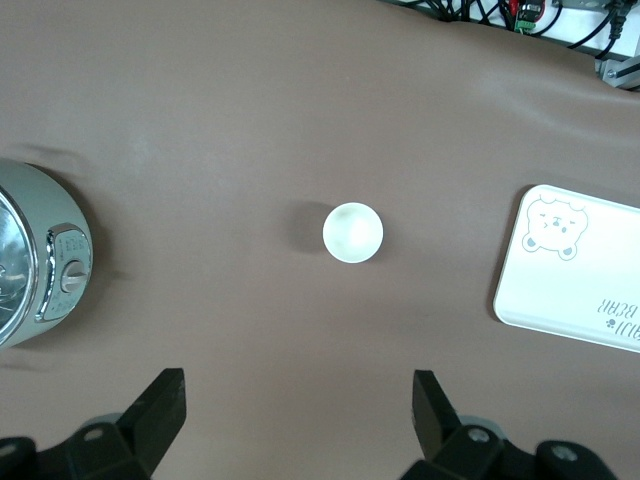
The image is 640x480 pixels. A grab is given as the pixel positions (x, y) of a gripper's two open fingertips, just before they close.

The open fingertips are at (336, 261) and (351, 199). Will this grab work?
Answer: Yes

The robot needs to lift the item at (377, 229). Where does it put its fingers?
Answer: [[335, 261], [363, 201]]

